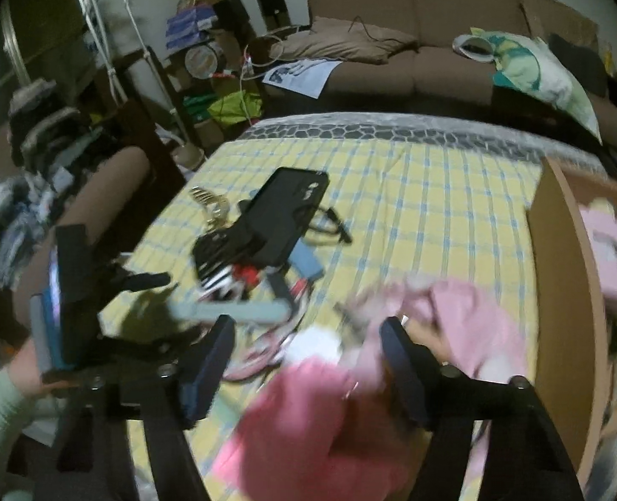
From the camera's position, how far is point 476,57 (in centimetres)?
64.3

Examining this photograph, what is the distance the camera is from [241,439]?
0.473 feet

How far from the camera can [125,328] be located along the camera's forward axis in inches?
10.37

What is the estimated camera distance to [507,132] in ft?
1.150

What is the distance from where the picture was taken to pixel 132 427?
180mm

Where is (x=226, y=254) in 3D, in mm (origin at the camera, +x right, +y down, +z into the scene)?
(-87, 5, 269)

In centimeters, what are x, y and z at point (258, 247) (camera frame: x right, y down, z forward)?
(-5.1, -0.3, 26.6)

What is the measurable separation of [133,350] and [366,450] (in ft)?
0.646

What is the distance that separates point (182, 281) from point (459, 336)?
0.292m

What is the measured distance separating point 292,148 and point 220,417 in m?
0.397

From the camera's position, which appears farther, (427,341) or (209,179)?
(209,179)

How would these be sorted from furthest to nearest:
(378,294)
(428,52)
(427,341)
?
(428,52)
(378,294)
(427,341)

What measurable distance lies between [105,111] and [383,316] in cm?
129.0

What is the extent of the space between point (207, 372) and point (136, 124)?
936mm

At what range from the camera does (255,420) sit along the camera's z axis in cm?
14.9

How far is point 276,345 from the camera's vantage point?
0.206 meters

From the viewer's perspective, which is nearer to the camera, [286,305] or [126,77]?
[286,305]

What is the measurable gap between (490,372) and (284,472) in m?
0.143

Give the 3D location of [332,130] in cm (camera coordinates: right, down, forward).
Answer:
(4.3, -21.8, 44.0)

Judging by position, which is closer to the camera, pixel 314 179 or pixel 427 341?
pixel 427 341

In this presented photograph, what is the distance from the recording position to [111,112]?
0.641 m

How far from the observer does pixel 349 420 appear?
13.5 centimetres

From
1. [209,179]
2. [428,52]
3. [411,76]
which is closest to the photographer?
[209,179]
